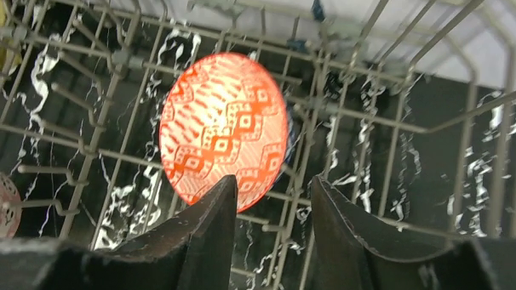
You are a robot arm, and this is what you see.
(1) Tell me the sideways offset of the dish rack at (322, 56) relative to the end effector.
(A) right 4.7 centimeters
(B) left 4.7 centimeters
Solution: (A) right 4.7 centimeters
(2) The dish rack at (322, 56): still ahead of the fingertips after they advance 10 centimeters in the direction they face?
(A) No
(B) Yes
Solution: (B) Yes
